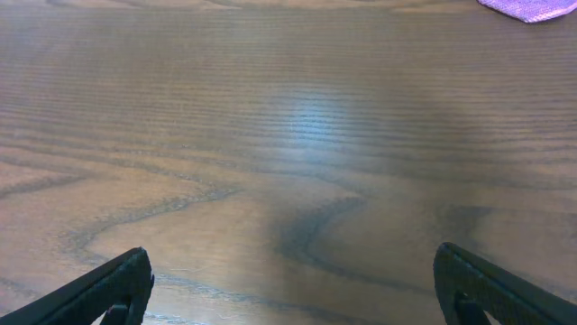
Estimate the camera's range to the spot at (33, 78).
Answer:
Approximately 9.8 in.
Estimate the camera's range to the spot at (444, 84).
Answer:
Approximately 8.7 in.
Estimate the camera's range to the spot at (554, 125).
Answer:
Approximately 7.9 in.
